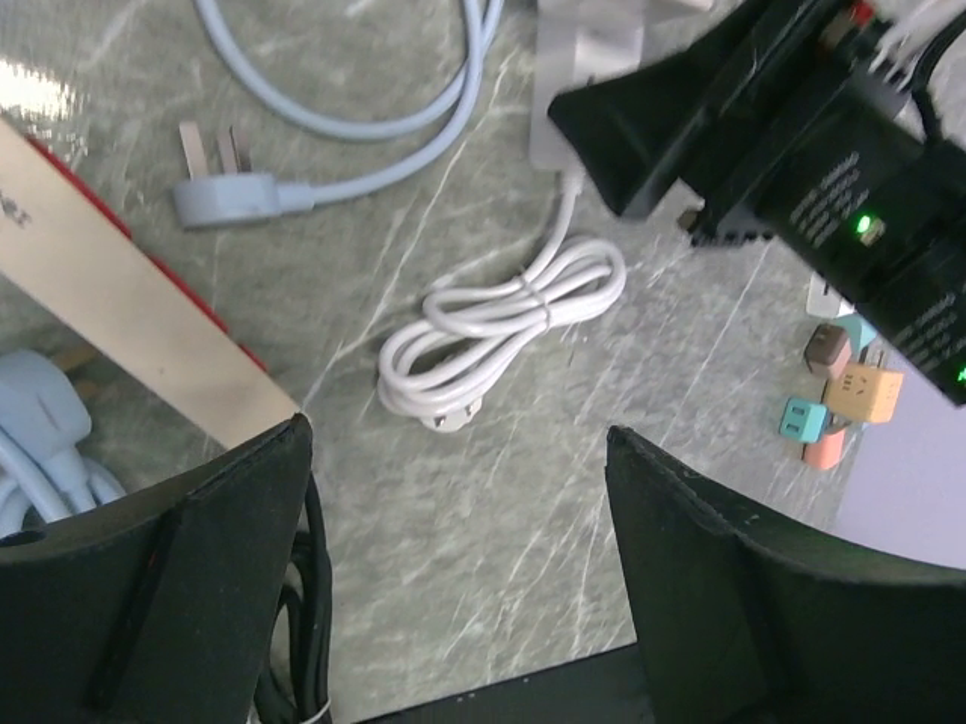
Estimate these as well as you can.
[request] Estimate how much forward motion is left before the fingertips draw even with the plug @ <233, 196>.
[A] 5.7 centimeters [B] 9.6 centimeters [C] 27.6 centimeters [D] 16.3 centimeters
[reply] [B]
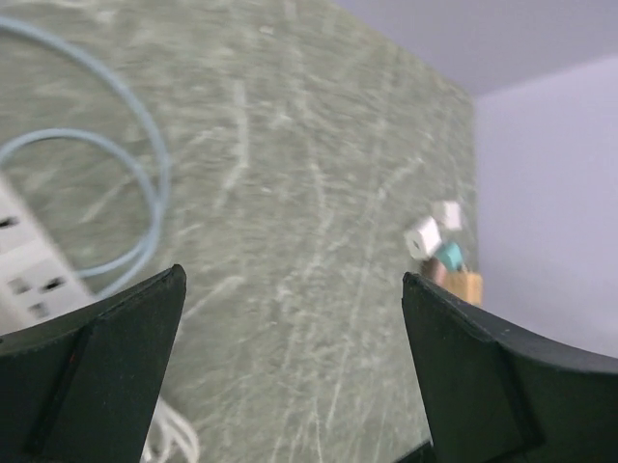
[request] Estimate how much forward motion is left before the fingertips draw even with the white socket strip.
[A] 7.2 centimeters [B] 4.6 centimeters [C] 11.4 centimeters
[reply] [B]
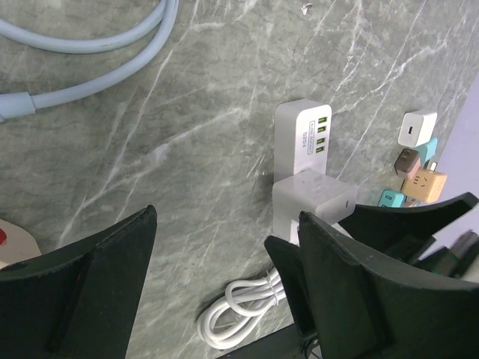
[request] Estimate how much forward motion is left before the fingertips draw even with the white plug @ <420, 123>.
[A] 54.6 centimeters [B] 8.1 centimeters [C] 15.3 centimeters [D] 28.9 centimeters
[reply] [D]
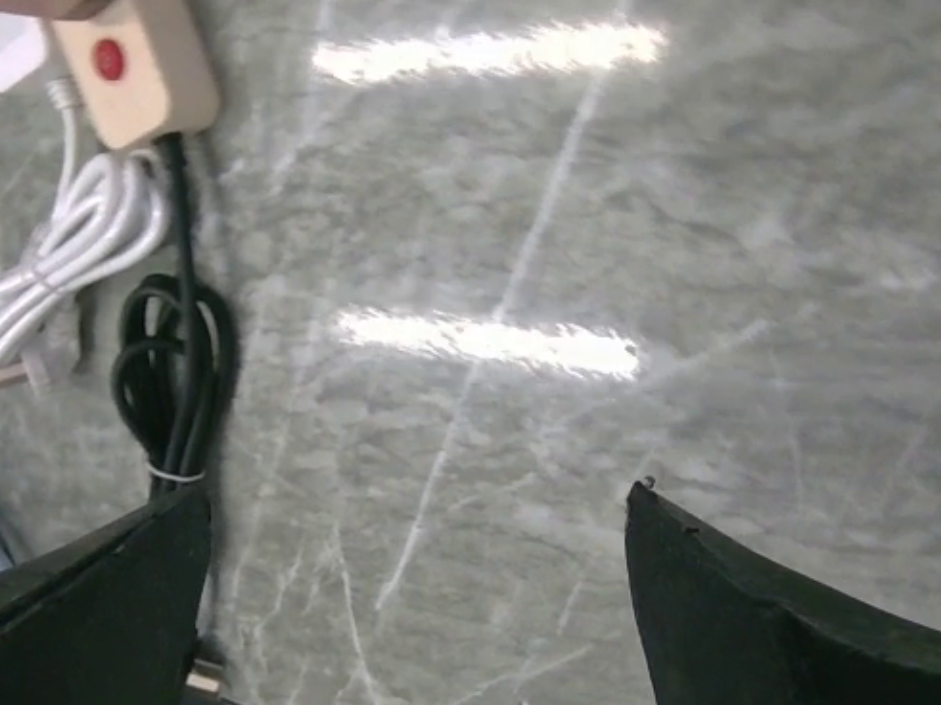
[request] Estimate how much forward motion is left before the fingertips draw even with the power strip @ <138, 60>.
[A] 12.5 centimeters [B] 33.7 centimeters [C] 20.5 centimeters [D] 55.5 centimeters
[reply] [C]
